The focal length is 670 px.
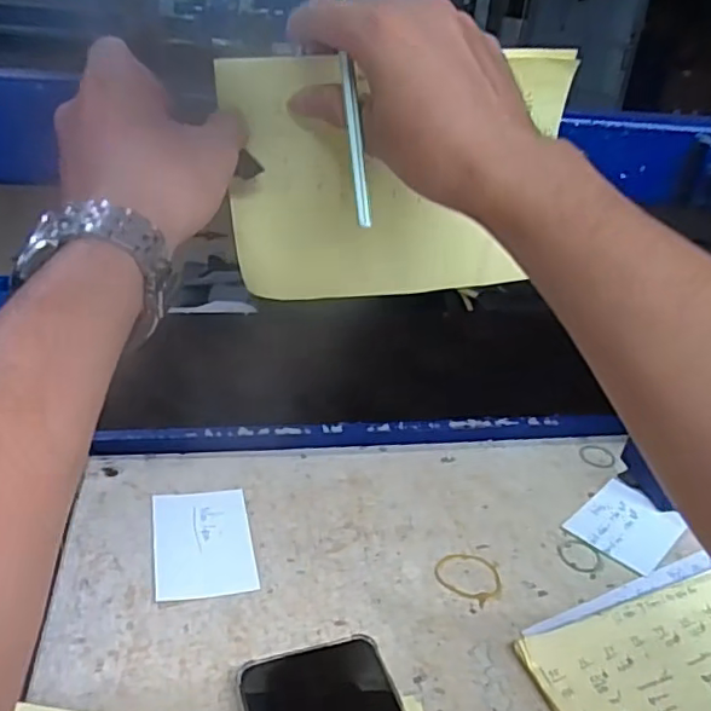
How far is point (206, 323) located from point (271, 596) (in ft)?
3.950

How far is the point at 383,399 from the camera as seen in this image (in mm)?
1621

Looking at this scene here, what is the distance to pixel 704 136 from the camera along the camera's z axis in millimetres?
445

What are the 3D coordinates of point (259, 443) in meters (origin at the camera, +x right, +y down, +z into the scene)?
(-0.077, 0.070, 0.539)

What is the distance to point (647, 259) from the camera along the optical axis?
0.884 feet

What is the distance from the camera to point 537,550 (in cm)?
47.0

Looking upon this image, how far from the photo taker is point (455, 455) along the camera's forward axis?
1.828 feet

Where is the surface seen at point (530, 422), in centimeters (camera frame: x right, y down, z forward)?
(15.2, 5.8, 58.6)

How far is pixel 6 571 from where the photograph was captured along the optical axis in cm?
18.2

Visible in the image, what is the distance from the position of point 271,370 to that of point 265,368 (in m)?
0.015

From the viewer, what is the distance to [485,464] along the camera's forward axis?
552mm

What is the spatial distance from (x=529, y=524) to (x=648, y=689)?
14.0 cm

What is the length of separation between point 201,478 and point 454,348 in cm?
113.5

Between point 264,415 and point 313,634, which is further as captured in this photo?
point 264,415

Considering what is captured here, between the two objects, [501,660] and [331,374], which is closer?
[501,660]

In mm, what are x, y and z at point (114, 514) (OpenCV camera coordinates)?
(-164, 108, 459)

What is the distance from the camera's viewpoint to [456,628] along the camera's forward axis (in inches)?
15.97

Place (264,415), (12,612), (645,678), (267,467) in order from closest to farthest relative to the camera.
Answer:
(12,612)
(645,678)
(267,467)
(264,415)

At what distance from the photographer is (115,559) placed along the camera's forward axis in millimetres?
424

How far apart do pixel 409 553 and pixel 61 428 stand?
11.59 inches

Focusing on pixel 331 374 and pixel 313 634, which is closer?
pixel 313 634

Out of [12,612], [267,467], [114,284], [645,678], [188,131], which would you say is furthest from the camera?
[267,467]

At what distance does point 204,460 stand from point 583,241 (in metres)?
0.348
